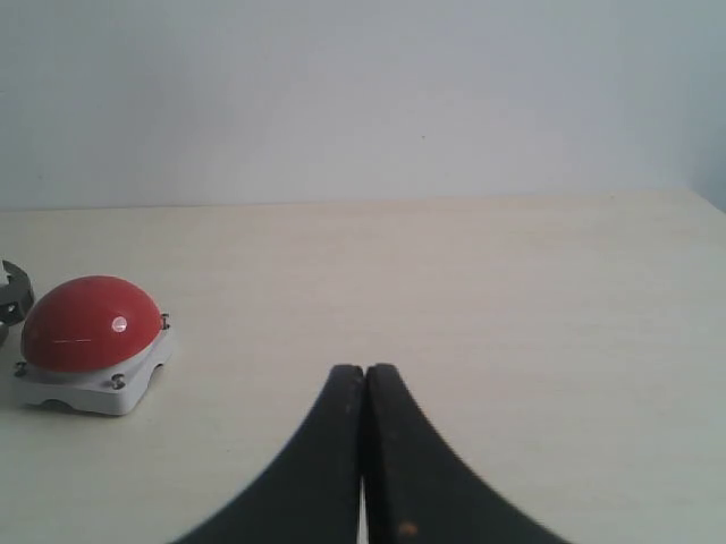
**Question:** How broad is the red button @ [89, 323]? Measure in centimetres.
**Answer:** about 10.4 centimetres

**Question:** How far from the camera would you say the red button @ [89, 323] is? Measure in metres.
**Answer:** about 0.381 metres

